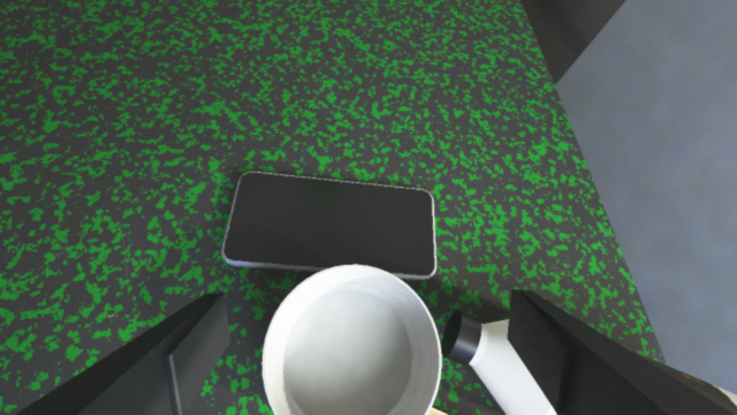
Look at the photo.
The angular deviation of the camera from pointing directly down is 26°.
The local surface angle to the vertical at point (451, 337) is 1°.
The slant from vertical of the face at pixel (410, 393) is 12°.
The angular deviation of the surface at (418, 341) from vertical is 11°.
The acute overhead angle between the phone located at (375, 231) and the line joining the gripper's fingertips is 3°.
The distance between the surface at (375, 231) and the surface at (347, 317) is 2.7 inches.
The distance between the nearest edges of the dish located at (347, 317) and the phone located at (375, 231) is 0.4 inches.
